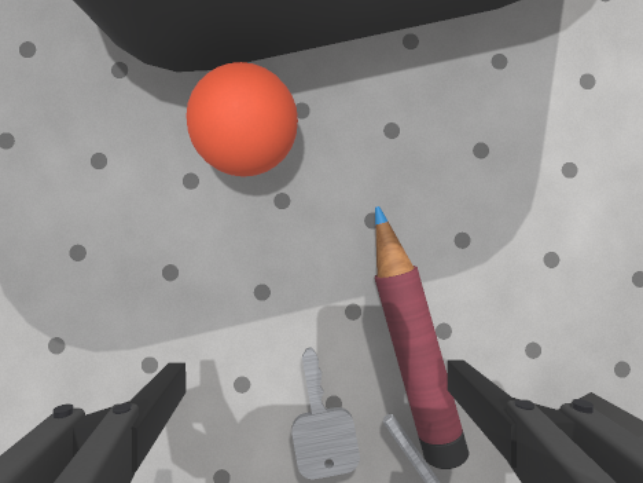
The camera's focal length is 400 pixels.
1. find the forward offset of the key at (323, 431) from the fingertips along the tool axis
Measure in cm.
3.0cm
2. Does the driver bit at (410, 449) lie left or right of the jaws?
Right
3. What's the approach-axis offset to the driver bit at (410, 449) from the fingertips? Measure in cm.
2.8cm
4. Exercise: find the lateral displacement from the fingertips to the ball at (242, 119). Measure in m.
Left: 0.025m
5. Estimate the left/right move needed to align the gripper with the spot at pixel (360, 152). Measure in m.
Right: 0.021m
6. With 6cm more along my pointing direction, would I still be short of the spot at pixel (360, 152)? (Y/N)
N
